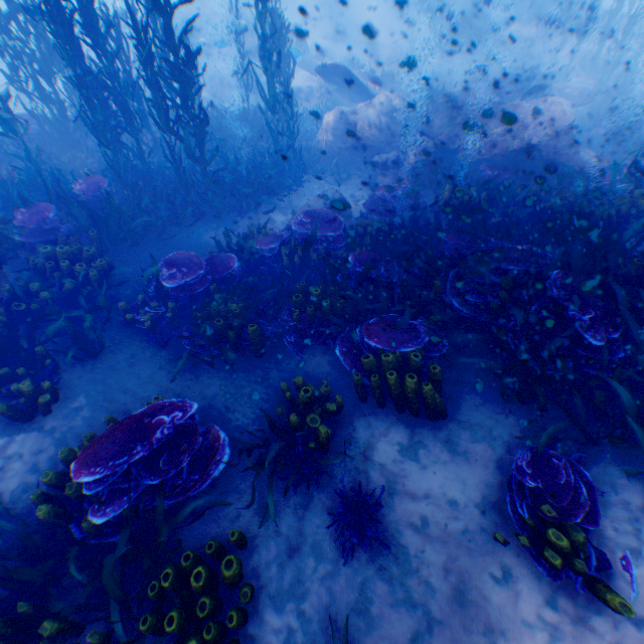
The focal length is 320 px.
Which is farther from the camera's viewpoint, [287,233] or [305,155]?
[305,155]

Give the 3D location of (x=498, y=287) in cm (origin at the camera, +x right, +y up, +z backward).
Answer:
(265, 52, -484)

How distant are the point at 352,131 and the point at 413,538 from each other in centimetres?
1219

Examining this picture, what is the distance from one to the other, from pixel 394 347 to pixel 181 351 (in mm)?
3538

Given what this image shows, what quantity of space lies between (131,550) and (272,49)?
10.5 meters

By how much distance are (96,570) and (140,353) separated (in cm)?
309

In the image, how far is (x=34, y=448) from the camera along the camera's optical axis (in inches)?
167

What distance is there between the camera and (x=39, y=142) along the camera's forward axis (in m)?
9.80

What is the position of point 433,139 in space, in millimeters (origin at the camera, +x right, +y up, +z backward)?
(4165, 6842, -12062)

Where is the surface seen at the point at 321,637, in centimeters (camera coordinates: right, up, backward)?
(0, -290, -296)

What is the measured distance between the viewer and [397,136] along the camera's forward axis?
11.6m

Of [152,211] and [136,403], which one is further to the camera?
[152,211]

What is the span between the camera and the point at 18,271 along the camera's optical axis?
19.2 feet

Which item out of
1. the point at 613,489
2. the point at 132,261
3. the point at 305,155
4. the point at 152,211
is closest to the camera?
the point at 613,489

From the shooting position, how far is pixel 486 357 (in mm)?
4547

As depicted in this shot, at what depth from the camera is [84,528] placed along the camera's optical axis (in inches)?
135

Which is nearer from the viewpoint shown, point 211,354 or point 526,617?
point 526,617

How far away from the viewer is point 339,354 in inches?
199

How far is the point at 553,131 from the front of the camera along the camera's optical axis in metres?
9.31

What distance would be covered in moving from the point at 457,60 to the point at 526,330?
31.8m

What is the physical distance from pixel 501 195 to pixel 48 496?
404 inches

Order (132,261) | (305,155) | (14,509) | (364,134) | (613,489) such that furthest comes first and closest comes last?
(305,155) > (364,134) > (132,261) > (14,509) > (613,489)

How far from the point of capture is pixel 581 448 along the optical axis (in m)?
3.35
